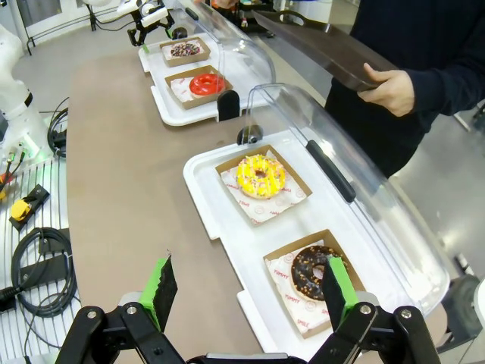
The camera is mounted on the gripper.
If you traced a finger across the picture starting from its left side, would it hit the chocolate donut near (314, 257) after the red donut near (206, 83)?
(A) yes
(B) no
(A) yes
If you stood behind the lens, would the red donut near (206, 83) be on your right compared to the chocolate donut near (314, 257)?
(A) yes
(B) no
(B) no
